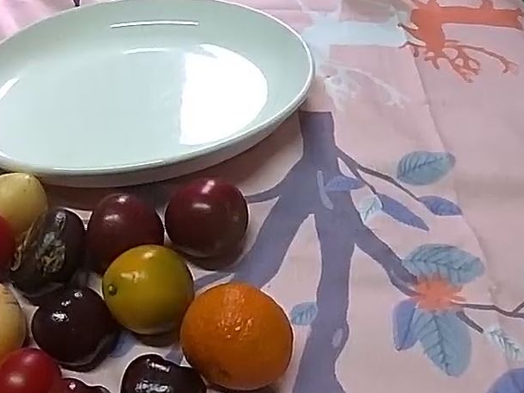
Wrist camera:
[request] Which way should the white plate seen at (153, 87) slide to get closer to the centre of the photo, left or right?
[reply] right
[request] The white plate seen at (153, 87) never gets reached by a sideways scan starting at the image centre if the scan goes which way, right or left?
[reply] right
